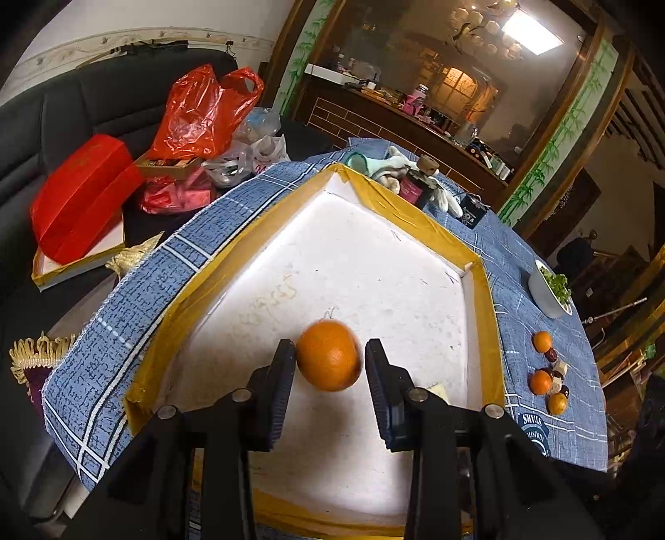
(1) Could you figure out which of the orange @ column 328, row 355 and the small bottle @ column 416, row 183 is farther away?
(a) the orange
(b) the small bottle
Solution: (b) the small bottle
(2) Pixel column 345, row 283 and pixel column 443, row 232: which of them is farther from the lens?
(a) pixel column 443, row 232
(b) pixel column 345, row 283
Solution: (a) pixel column 443, row 232
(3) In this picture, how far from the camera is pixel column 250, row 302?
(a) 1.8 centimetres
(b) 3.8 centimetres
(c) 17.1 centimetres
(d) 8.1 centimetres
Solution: (c) 17.1 centimetres
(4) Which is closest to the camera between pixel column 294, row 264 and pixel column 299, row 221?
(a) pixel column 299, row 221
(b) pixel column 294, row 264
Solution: (b) pixel column 294, row 264
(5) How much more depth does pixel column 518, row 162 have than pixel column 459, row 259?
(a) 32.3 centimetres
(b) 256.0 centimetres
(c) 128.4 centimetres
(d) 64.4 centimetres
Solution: (d) 64.4 centimetres
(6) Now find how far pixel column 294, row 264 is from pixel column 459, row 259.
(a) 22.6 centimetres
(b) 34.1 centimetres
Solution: (a) 22.6 centimetres
